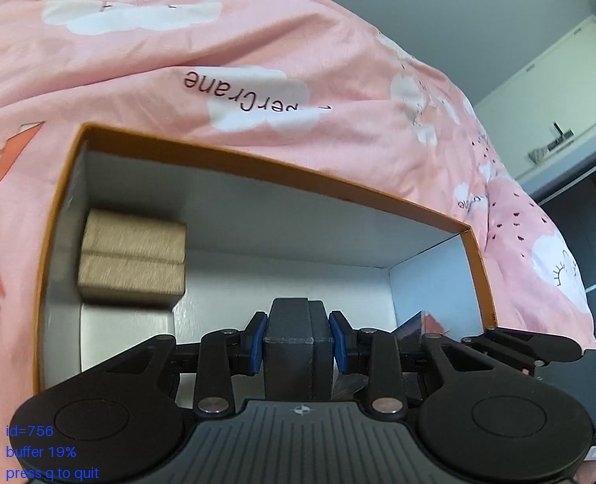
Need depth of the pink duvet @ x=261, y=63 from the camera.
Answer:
Approximately 28.3 centimetres.
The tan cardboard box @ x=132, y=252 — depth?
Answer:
Approximately 13.6 centimetres.
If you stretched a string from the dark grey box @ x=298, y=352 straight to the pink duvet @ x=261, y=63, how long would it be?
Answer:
Approximately 29.7 centimetres.
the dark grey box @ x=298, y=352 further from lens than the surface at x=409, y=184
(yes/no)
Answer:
No.
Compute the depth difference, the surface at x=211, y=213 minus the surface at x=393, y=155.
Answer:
Approximately -19.0 centimetres.
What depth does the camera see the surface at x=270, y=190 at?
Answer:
Approximately 15.7 centimetres.
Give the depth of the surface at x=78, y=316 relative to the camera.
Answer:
Approximately 12.3 centimetres.
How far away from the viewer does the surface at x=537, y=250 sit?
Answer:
Approximately 38.6 centimetres.
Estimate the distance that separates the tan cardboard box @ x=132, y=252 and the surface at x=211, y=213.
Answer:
Approximately 5.1 centimetres.
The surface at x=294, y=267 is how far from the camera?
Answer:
Approximately 25.5 centimetres.
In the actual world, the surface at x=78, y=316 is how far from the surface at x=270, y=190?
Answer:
Approximately 12.7 centimetres.
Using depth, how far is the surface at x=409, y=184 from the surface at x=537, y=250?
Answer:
Approximately 27.1 centimetres.
